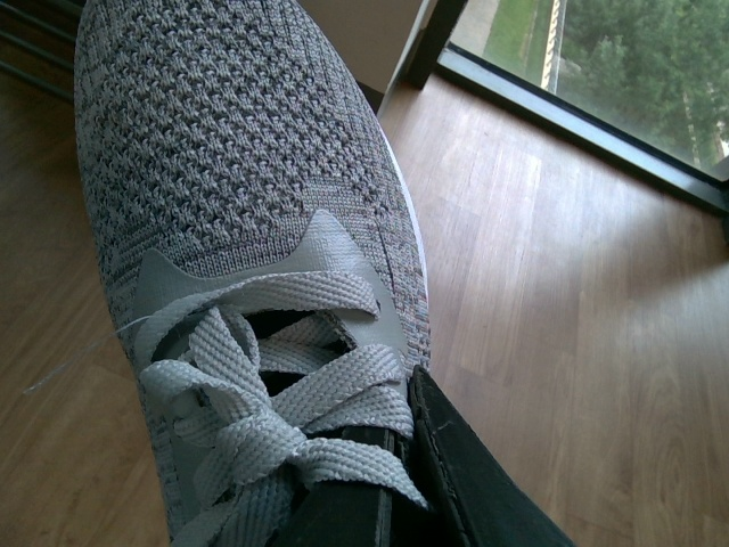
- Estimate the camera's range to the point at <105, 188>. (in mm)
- 105 millimeters
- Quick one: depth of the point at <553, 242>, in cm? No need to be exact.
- 88 centimeters
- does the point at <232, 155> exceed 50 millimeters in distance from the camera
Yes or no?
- yes
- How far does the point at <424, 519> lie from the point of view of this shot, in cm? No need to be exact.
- 6 centimeters
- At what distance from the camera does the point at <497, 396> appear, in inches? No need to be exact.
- 27 inches
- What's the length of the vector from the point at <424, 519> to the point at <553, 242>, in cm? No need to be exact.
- 90 centimeters
